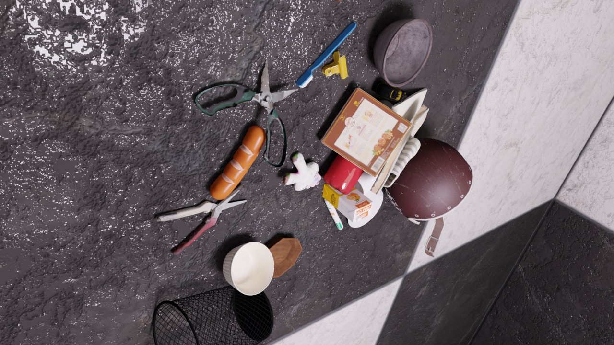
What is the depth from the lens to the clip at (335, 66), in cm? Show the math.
Edges: (336, 51), (344, 79)
Actual span parallel to the image plane ~ 5.9 cm
Apparent span = sqrt((344 - 336)**2 + (79 - 51)**2) = 29 px
Focal length ~ 440 px
Distance from the camera = focal length * actual span / apparent span = 440 * 5.9 / 29 = 89.5 cm
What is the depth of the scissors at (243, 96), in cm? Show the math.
Edges: (196, 94), (283, 162)
Actual span parallel to the image plane ~ 20.0 cm
Apparent span = sqrt((283 - 196)**2 + (162 - 94)**2) = 110 px
Distance from the camera = focal length * actual span / apparent span = 440 * 20.0 / 110 = 80.0 cm
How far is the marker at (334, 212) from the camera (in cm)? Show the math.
Edges: (325, 199), (340, 229)
Actual span parallel to the image plane ~ 9.0 cm
Apparent span = sqrt((340 - 325)**2 + (229 - 199)**2) = 34 px
Distance from the camera = focal length * actual span / apparent span = 440 * 9.0 / 34 = 116.5 cm
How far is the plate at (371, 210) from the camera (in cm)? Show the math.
Edges: (348, 225), (383, 194)
Actual span parallel to the image plane ~ 13.1 cm
Apparent span = sqrt((383 - 348)**2 + (225 - 194)**2) = 47 px
Distance from the camera = focal length * actual span / apparent span = 440 * 13.1 / 47 = 122.6 cm
